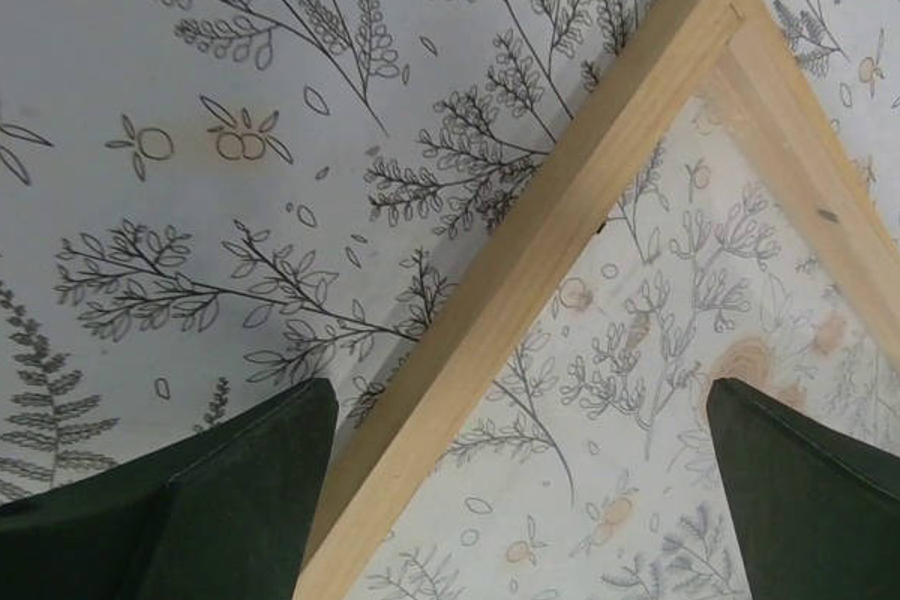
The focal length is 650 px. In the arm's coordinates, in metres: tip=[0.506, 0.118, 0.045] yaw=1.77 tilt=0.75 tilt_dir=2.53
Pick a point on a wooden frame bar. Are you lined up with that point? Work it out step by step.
Wooden frame bar: at (710, 38)
Where the gripper would land if it went straight down: (484, 354)
Error right in the image ≈ 0.066 m
Error up in the image ≈ 0.074 m
Image right, in the arm's axes = (cos(yaw), sin(yaw)) = (cos(1.77), sin(1.77)) = (-0.198, 0.980)
Image up, in the arm's axes = (-sin(yaw), cos(yaw)) = (-0.980, -0.198)
Move = error right × image right + error up × image up = 0.066 × (-0.198, 0.980) + 0.074 × (-0.980, -0.198) = (-0.086, 0.050) m
New position = tip + move = (0.506, 0.118) + (-0.086, 0.050) = (0.420, 0.168) m
Length of the move = √((-0.086)² + 0.050²) = 0.099 m
Lined up (within 0.02 m)? 0.099 ≥ 0.02, so no
